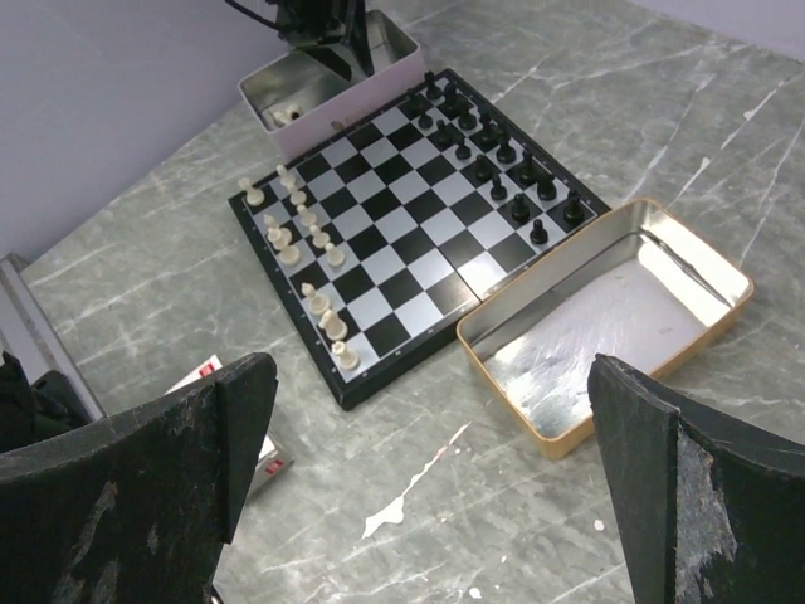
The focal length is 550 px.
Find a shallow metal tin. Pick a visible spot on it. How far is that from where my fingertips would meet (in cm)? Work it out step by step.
Where the fingertips would meet: pixel (430, 368), depth ≈ 14.9 cm
Shallow metal tin: pixel (632, 295), depth ≈ 44.5 cm
Ahead = object depth - fingertip depth = 44.5 - 14.9 = 29.6 cm
Right of the fingertips ≈ 15.3 cm
Down from the fingertips ≈ -2.2 cm
Total distance = √(ahead² + right² + down²) = √(29.6² + 15.3² + (-2.2)²) = 33.4 cm
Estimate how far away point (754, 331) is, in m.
0.413
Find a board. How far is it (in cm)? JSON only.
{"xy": [432, 239], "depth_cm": 49.4}
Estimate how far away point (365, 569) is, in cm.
38.3
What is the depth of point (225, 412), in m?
0.117
